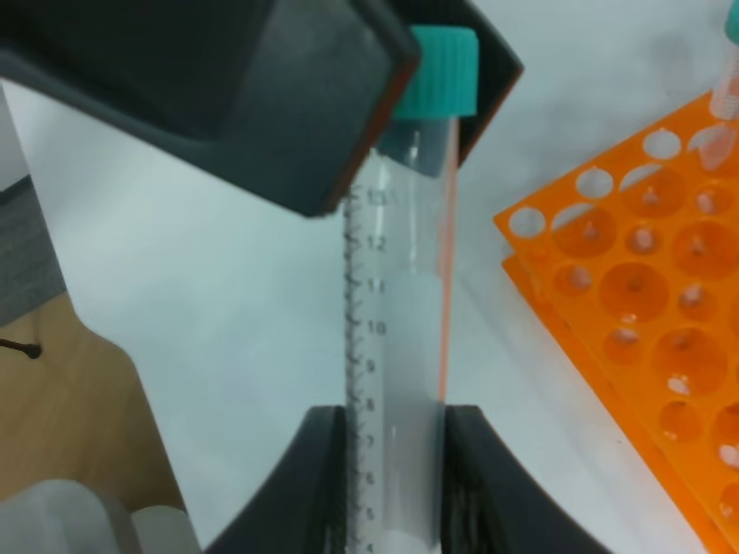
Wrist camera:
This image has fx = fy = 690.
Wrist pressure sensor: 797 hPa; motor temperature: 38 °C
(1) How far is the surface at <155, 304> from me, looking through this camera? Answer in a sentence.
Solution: The estimated depth of the surface at <155, 304> from the camera is 40.5 centimetres.
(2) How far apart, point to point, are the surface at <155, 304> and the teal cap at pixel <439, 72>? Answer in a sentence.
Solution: Taking depth into account, the surface at <155, 304> and the teal cap at pixel <439, 72> are 34.1 centimetres apart.
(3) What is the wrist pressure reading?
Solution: The wrist pressure sensor reads 797 hPa.
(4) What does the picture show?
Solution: A dark gripper holds a clear, graduated tube with a teal cap above a white table, beside an orange rack with round holes.
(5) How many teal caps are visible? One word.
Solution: Two
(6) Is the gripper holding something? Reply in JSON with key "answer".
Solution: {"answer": "yes"}
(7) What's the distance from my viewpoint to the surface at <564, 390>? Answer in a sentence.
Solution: The surface at <564, 390> appears at a camera distance of 33.5 centimetres.
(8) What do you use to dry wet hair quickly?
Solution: A hair dryer
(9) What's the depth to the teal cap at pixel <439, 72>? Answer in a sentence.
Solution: The teal cap at pixel <439, 72> appears at a camera distance of 9.2 centimetres.
